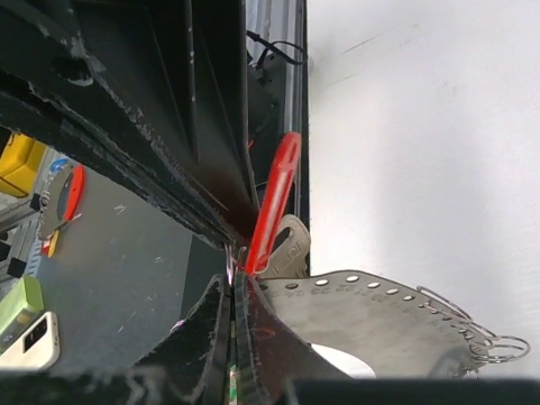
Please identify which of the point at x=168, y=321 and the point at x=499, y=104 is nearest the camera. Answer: the point at x=499, y=104
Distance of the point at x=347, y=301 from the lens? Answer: around 181 millimetres
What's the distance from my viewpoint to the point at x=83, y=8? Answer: around 122 millimetres
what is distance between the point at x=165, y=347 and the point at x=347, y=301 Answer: around 106 millimetres
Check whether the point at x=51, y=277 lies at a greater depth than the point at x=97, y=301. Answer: yes
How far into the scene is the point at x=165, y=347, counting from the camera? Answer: around 87 millimetres
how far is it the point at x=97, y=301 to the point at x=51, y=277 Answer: around 143 millimetres
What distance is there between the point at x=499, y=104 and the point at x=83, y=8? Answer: around 366 millimetres
